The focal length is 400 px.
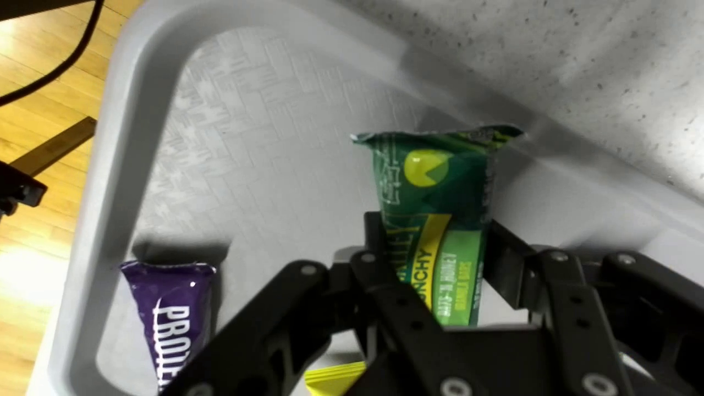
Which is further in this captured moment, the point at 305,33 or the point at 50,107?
the point at 50,107

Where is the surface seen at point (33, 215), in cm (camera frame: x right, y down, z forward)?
(-98.0, 6.8, 122.3)

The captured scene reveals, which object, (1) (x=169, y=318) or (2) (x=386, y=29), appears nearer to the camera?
(2) (x=386, y=29)

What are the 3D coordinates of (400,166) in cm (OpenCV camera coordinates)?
(1.4, -0.9, 12.9)

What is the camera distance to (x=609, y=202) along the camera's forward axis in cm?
20.8

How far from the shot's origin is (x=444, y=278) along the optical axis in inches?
5.78

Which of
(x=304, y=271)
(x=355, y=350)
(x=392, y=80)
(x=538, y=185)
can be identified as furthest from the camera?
(x=355, y=350)

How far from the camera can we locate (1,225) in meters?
1.24

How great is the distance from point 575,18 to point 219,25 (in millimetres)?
141

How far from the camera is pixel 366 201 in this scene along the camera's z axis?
0.661ft

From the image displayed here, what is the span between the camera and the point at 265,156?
18.6 centimetres

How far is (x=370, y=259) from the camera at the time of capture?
0.400 feet

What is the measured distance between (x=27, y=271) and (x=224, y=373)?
1.66 m

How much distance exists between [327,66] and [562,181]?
0.423 feet

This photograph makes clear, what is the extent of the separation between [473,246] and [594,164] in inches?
3.17

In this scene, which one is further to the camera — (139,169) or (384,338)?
(139,169)

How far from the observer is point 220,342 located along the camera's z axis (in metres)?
0.09

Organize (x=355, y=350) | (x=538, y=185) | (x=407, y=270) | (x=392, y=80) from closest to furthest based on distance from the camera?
(x=407, y=270) < (x=392, y=80) < (x=538, y=185) < (x=355, y=350)

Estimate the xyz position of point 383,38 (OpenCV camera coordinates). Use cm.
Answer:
(1.0, -5.7, 14.7)

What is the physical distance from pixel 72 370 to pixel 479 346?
261mm

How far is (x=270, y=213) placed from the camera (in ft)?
0.67

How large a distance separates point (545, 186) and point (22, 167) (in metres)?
0.37

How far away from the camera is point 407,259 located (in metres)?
0.14
